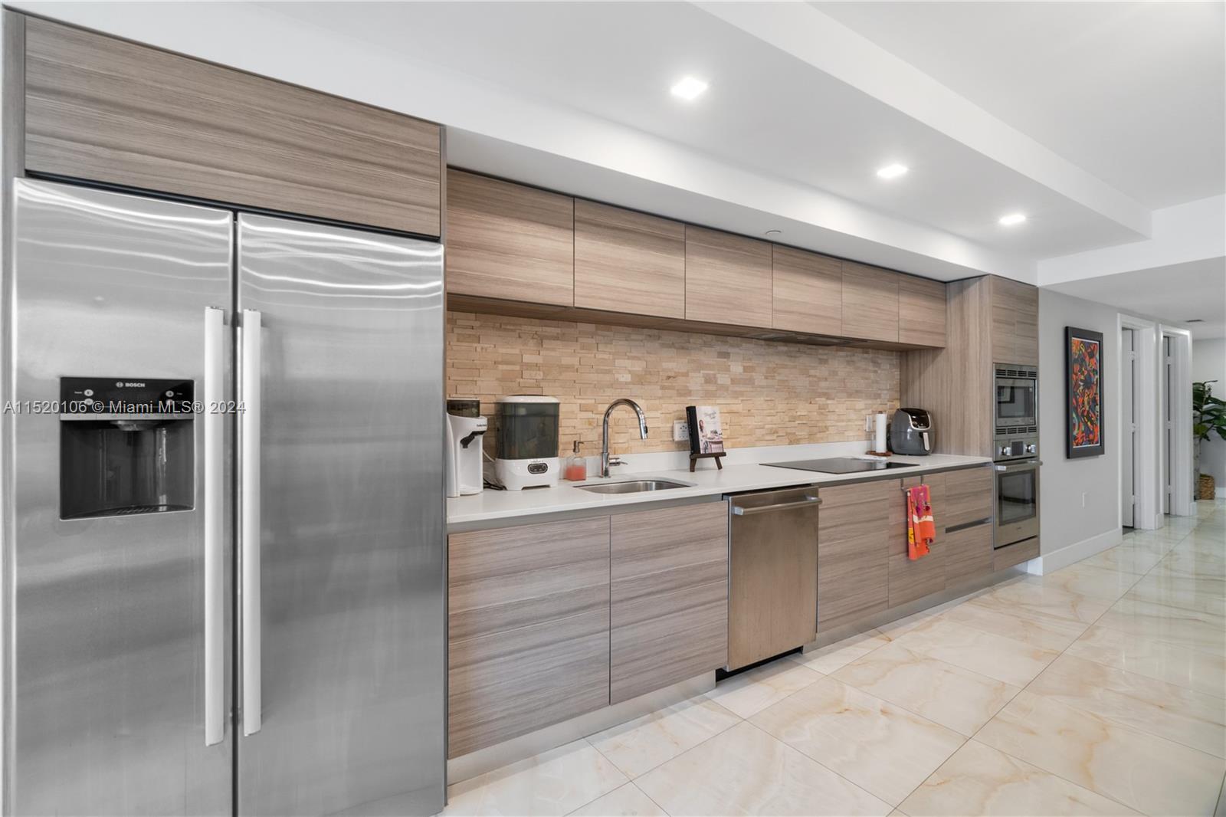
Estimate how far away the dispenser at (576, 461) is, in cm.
256.5
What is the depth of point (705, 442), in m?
2.863
